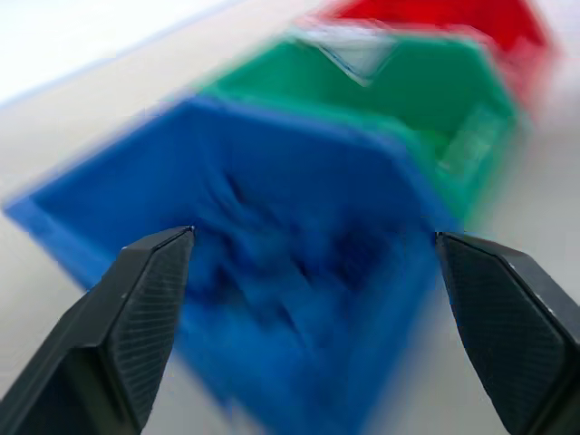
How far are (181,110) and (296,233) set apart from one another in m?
0.10

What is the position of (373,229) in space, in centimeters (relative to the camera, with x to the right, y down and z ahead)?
(4.3, 0.6, 18.5)

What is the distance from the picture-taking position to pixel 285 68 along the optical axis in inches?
11.06

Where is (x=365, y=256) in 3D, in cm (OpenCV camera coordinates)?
(3.9, 2.0, 18.6)

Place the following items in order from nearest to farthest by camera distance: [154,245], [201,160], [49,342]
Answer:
[49,342]
[154,245]
[201,160]

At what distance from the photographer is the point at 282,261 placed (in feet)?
0.65

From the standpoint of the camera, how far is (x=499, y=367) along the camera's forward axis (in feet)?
0.23

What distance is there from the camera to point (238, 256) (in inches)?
8.12

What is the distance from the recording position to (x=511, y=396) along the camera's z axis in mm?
67

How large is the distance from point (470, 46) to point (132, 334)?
25.9 cm

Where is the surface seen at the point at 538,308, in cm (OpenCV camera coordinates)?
(4.3, 1.6, 6.2)

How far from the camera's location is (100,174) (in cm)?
18.7

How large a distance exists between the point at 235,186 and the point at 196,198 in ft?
0.08

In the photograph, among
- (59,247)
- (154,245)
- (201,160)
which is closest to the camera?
(154,245)

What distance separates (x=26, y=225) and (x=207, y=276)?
0.296 ft

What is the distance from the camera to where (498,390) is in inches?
2.77

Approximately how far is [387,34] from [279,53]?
82 mm

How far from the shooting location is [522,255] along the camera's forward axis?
7.5 cm

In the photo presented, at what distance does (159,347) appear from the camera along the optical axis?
0.07 meters

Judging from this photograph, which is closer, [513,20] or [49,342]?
[49,342]

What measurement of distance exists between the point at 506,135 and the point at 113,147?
246mm

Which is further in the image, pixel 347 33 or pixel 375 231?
pixel 347 33

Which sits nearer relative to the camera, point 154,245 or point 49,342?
point 49,342
